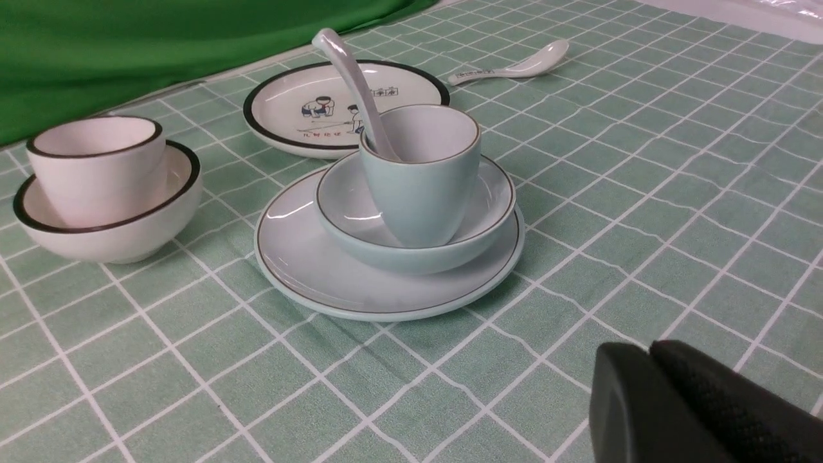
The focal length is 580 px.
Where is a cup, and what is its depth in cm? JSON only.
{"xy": [421, 185], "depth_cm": 33.0}
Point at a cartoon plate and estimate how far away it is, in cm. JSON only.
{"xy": [301, 114], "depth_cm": 55.6}
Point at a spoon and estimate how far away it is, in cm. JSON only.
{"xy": [544, 60], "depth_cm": 62.4}
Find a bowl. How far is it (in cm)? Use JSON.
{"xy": [347, 200], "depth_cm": 38.2}
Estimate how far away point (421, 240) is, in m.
0.371
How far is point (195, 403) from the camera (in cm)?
30.5
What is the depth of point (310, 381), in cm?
31.5
